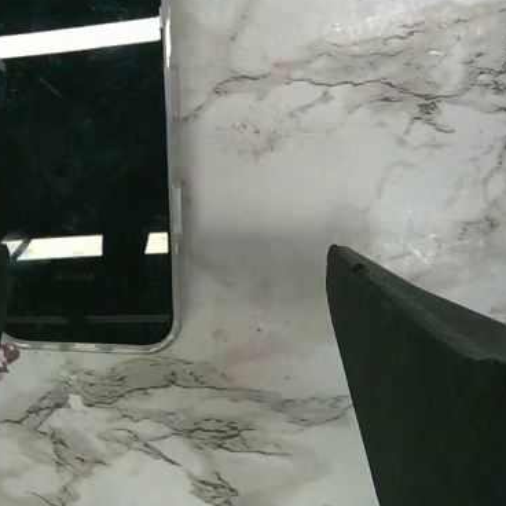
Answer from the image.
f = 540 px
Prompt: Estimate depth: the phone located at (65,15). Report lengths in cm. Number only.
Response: 18.2

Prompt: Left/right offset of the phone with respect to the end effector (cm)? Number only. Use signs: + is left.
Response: 3.5

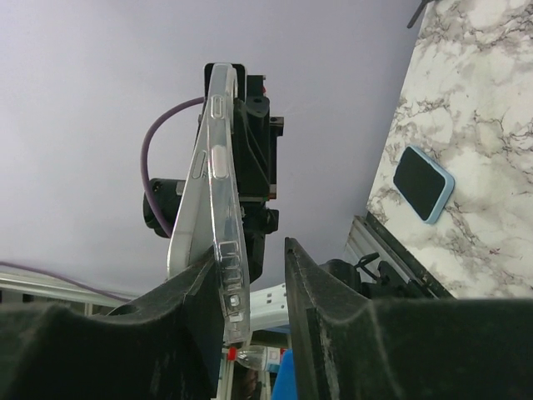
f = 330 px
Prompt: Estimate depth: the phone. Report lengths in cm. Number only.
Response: 49.3

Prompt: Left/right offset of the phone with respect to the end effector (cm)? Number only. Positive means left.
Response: -23.8

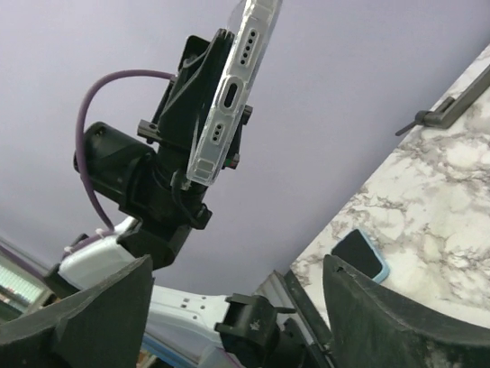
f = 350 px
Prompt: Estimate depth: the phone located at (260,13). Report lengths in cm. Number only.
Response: 10.9

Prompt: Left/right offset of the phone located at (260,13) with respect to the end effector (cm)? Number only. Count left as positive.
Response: -0.9

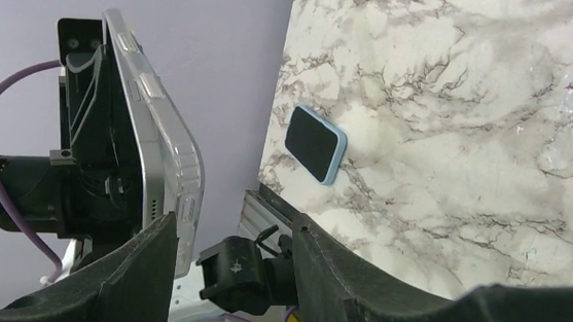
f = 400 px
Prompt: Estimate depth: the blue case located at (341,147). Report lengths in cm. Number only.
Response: 51.4

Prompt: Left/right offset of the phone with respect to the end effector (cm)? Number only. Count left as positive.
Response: -10.3

